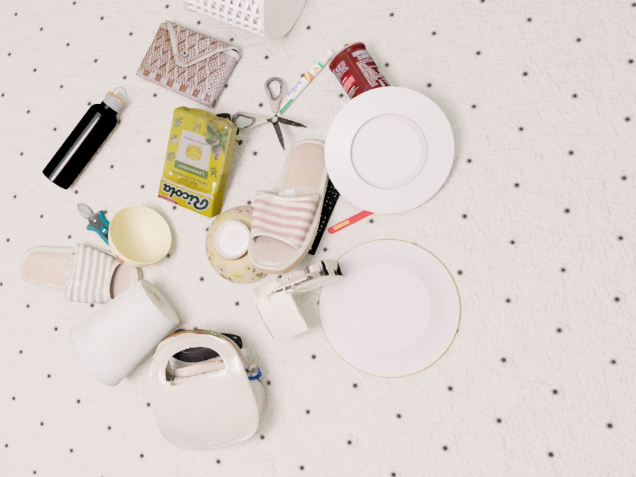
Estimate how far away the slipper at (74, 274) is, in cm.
118.8
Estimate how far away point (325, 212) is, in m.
1.06
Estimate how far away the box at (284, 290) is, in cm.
97.1
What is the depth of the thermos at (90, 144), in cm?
121.2
